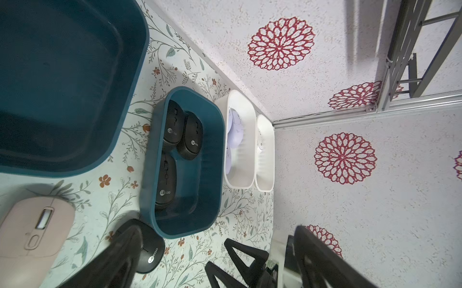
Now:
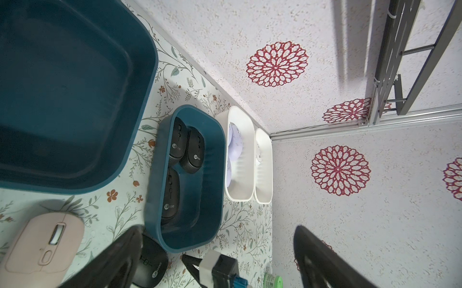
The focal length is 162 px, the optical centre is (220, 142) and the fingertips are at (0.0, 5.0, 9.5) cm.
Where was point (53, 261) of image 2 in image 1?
[41, 245]
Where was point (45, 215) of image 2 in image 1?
[32, 199]
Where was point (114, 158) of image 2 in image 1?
[102, 141]
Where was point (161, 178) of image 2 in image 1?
[155, 163]
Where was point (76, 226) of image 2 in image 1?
[66, 211]
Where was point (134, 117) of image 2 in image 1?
[124, 98]
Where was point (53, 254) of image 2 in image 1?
[41, 238]
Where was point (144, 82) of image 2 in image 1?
[135, 61]
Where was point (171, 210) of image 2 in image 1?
[167, 196]
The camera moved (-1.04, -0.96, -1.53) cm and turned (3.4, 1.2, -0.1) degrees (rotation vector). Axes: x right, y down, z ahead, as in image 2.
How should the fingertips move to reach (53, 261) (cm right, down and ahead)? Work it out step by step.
Match in image 1: (41, 245)
Lens distortion: small
Corrected for the turn = (41, 245) rotated by (-3.4, -1.2, 0.1) degrees = (25, 261)
Parallax in x = 25 - 53 = -28 px
Pixels from centre = 25 - 220 = -195 px
Depth = (focal length × move right - pixels from centre × move ahead) / parallax = (162 × (-1.04) - (-195) × (-1.53)) / (-28) = (-168.48 - 298.35) / (-28) = -466.83 / (-28) = 16.7 cm
Right of the camera ≈ -17.3 cm
Down from the camera ≈ 11.7 cm
Offset = (right, down, depth) - fingertips = (-17.3, 11.7, 16.7) - (0.0, 5.0, 9.5) = (-17.3, 6.7, 7.2) cm
Between the fingers? no
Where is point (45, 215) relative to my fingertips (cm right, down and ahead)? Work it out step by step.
Match in image 1: (32, 199)
Lens distortion: small
Corrected for the turn = (32, 199) rotated by (-3.4, -1.2, 0.1) degrees = (19, 211)
Parallax in x = 19 - 45 = -26 px
Pixels from centre = 19 - 220 = -201 px
Depth = (focal length × move right - pixels from centre × move ahead) / parallax = (162 × (-1.04) - (-201) × (-1.53)) / (-26) = (-168.48 - 307.53) / (-26) = -476.01 / (-26) = 18.3 cm
Right of the camera ≈ -19.8 cm
Down from the camera ≈ 7.8 cm
Offset = (right, down, depth) - fingertips = (-19.8, 7.8, 18.3) - (0.0, 5.0, 9.5) = (-19.8, 2.8, 8.8) cm
Between the fingers? no
